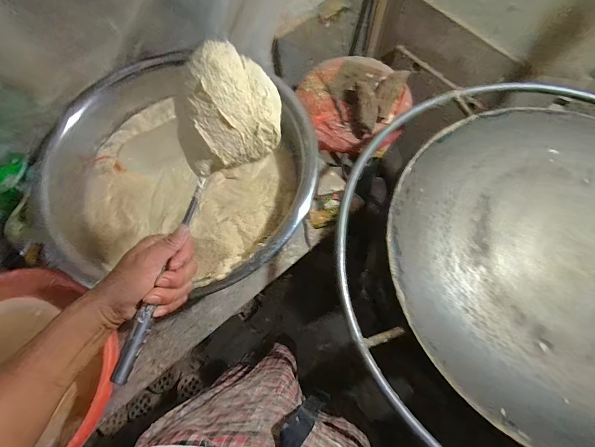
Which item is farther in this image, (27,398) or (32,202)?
(32,202)

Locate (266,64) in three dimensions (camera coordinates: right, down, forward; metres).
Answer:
(-0.079, -0.405, 0.790)

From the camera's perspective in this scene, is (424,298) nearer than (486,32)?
Yes

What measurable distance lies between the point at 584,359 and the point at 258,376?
1.763 ft

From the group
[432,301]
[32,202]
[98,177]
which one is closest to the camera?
[432,301]

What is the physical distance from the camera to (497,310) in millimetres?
513

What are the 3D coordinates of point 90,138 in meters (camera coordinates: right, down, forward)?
(-0.523, -0.214, 0.781)

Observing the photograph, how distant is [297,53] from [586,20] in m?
0.745

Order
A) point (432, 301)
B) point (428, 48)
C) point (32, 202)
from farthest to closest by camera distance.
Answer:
point (428, 48) → point (32, 202) → point (432, 301)

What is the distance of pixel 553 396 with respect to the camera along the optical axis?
471 mm

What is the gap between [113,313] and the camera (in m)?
0.321

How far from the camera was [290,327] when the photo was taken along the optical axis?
1374mm

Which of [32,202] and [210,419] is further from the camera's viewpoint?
[32,202]

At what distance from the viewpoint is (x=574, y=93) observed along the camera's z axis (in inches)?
27.76

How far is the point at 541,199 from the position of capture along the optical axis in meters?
0.580

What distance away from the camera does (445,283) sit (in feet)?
1.760

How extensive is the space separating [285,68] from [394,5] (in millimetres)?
415

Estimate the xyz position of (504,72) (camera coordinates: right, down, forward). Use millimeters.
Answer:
(615, -449, 917)

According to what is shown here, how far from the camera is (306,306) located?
4.504 feet

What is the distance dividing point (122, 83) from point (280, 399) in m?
0.802

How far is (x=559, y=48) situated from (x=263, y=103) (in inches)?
35.61

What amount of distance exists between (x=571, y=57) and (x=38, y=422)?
1.224 metres

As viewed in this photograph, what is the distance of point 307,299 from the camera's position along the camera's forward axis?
1375mm
